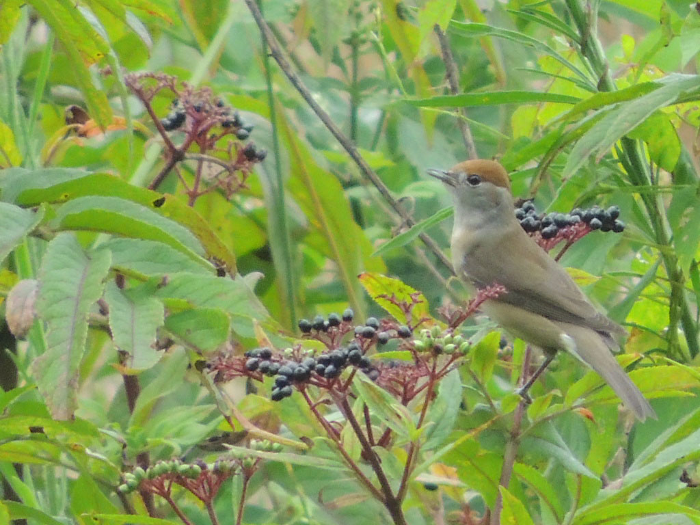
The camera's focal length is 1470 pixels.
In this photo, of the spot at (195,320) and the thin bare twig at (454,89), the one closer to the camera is the spot at (195,320).
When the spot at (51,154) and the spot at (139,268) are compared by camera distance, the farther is the spot at (51,154).
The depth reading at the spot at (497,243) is 839 millimeters.
